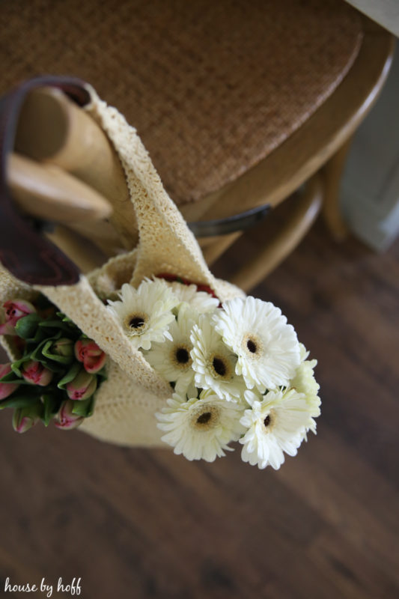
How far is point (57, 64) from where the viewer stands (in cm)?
57

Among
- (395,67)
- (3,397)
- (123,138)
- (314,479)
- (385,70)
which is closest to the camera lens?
(123,138)

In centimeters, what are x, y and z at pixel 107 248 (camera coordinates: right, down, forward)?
(-13, -7, 63)

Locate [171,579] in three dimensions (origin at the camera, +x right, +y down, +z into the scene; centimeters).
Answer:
(-5, 54, 87)

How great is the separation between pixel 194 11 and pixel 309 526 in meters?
0.91

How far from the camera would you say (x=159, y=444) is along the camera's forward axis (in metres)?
0.61

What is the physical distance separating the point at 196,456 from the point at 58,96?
29 centimetres

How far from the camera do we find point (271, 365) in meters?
0.36

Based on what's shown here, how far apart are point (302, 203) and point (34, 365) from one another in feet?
2.16

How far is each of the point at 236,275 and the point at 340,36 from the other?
43 centimetres

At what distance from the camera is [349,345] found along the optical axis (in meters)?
1.00

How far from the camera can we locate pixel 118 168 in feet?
1.09

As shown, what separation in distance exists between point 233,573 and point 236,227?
695 mm

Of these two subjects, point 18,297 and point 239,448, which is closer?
point 18,297

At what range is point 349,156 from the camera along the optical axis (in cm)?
96

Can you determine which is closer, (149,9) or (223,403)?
(223,403)

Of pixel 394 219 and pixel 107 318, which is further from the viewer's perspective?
pixel 394 219

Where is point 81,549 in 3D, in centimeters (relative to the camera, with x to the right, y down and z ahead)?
(-23, 50, 89)

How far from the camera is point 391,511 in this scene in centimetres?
90

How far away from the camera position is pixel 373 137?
878 millimetres

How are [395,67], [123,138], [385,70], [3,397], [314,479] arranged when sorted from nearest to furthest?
[123,138], [3,397], [385,70], [395,67], [314,479]

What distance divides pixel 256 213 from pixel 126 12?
0.33 metres

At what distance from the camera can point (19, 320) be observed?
1.31 feet
